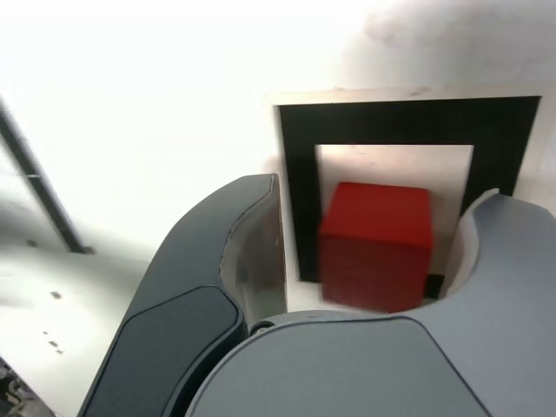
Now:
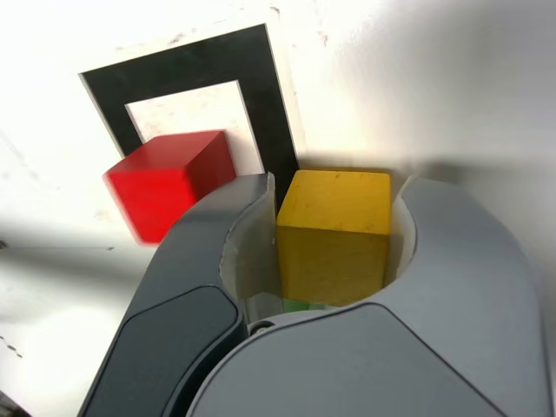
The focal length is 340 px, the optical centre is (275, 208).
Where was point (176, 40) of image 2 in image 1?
[418, 93]
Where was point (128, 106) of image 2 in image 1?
[319, 146]
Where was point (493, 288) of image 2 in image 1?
out of view
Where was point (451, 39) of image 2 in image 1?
out of view
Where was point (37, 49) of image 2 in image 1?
[233, 72]
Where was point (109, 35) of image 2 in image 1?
[335, 74]
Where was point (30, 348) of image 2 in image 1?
[75, 348]
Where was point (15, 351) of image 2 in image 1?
[56, 347]
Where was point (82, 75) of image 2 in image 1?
[277, 107]
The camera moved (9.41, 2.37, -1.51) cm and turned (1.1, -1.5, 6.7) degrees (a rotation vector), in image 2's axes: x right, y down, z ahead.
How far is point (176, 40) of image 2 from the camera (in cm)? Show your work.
Match in image 1: (418, 93)
Lens distortion: small
With the camera's turn undone = (418, 93) rotated by (-1.1, 1.5, -6.7) degrees = (413, 83)
Shift in x = 413 − 176 = 237 px
Pixels from centre = 413 − 275 = 138 px
Depth = (focal length × move right − pixels from centre × move ahead) ÷ shift = (340 × 9.41 − 138 × (-1.51)) ÷ 237 = (3199.4 − (-208.38)) ÷ 237 = 3407.78 ÷ 237 = 14.4 cm
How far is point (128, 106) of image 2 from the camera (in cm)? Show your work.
Match in image 1: (319, 146)
Lens distortion: small
With the camera's turn undone = (319, 146) rotated by (-1.1, 1.5, -6.7) degrees = (321, 147)
Shift in x = 321 − 128 = 193 px
Pixels from centre = 321 − 275 = 46 px
Depth = (focal length × move right − pixels from centre × move ahead) ÷ shift = (340 × 9.41 − 46 × (-1.51)) ÷ 193 = (3199.4 − (-69.46)) ÷ 193 = 3268.86 ÷ 193 = 16.9 cm
